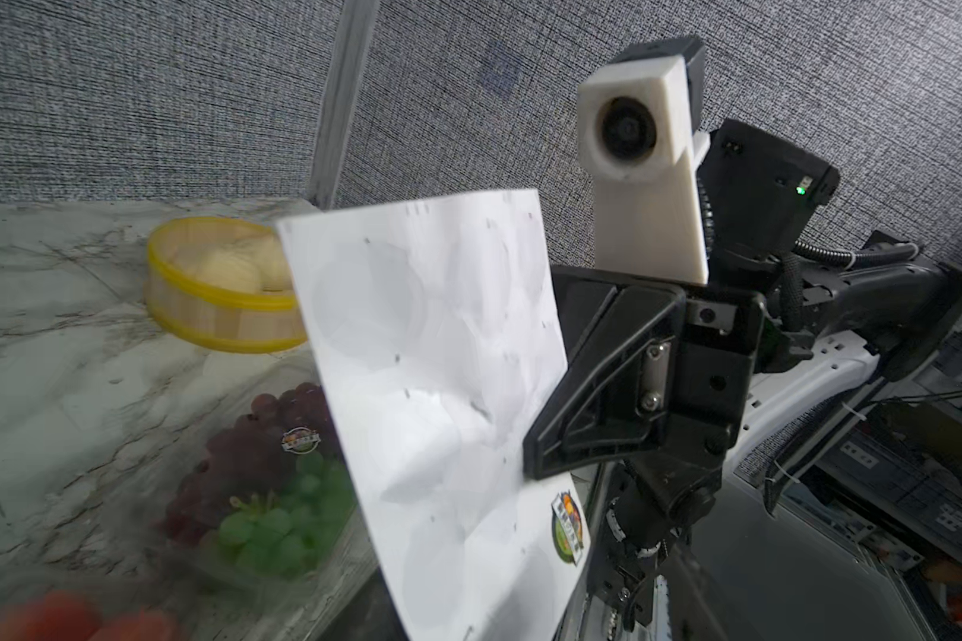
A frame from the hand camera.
Question: Is 22 mm more than the distance from the fingertips to the sticker seen at column 565, row 509?
Answer: no

